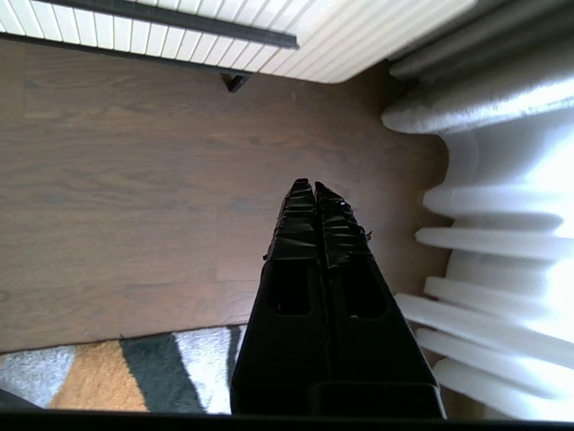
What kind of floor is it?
It is a brown wood floor.
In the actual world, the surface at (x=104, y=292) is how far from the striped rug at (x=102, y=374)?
0.134 m
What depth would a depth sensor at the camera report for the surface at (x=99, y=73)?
0.656 m
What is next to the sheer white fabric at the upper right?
a grey curtain
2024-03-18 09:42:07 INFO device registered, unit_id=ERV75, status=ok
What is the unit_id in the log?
ERV75
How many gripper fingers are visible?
two
